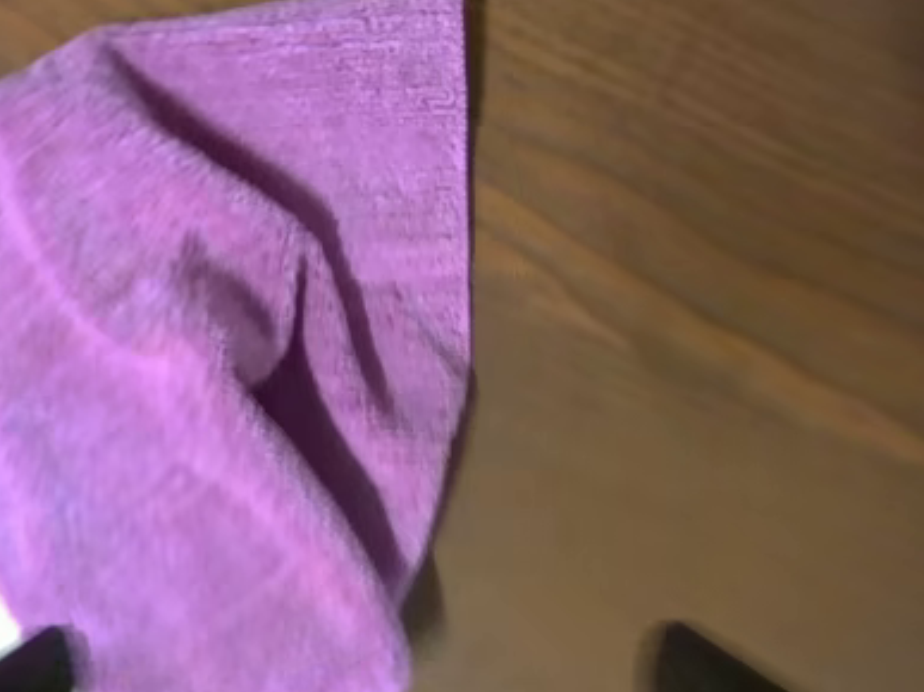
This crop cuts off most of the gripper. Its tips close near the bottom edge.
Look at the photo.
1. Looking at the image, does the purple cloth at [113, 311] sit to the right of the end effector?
No
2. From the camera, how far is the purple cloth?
28.5 cm
